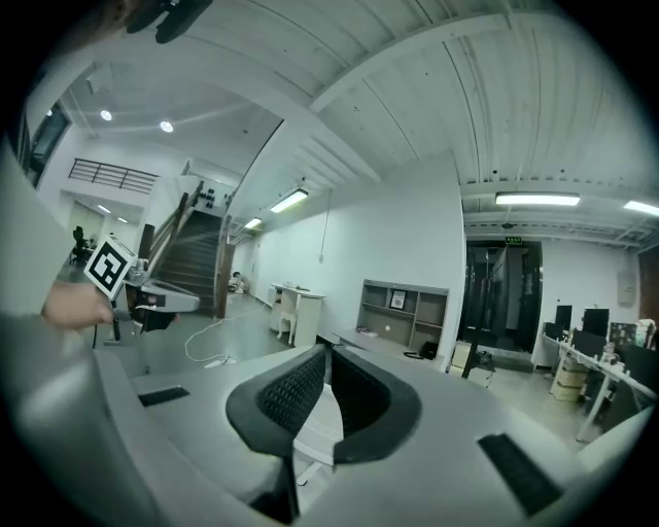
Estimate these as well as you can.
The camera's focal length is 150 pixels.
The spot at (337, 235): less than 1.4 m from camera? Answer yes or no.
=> no
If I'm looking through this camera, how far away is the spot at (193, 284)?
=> about 2.35 m
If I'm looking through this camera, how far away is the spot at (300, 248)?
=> about 3.14 m
